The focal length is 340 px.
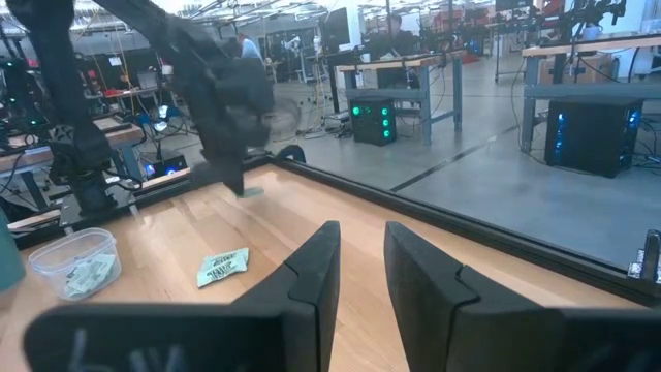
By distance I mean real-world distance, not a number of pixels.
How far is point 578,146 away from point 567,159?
140mm

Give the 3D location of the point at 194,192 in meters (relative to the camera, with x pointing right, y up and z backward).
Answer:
(-0.291, -0.019, -0.724)

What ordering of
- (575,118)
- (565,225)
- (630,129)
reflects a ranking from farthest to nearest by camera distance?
1. (575,118)
2. (630,129)
3. (565,225)

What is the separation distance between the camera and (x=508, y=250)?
37.7 centimetres

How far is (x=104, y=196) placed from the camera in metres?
0.65

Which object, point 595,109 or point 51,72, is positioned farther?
point 595,109

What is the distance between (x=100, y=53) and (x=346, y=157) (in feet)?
9.43

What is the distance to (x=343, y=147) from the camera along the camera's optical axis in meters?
3.89

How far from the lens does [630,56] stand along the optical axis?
2.79 metres

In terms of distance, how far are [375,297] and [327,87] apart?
4322 millimetres

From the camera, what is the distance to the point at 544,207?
2.07m

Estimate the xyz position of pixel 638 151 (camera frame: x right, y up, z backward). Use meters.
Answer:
(2.387, 0.251, -2.558)

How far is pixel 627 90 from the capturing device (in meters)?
2.37

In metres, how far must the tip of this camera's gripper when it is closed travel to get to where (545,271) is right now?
0.32

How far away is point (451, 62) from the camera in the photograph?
349.0 cm

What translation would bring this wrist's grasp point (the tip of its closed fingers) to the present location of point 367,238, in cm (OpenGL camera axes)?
(4.1, -5.4, -34.2)

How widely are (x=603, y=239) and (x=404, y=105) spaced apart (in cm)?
252.7

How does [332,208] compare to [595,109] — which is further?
[595,109]

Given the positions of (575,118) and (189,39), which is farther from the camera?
(575,118)

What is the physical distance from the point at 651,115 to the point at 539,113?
77.6cm

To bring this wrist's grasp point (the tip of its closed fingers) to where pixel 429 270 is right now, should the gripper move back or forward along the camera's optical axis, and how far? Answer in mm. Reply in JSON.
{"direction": "back", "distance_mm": 38}

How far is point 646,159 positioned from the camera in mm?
2443

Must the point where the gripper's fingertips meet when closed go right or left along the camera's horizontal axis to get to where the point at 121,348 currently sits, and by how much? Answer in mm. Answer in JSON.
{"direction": "left", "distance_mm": 33}

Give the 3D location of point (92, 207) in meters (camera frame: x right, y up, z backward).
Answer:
(-0.453, -0.044, -0.636)

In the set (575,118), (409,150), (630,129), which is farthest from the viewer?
(409,150)

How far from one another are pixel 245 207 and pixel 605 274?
51.2cm

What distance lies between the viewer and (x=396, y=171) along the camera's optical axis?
116.65 inches
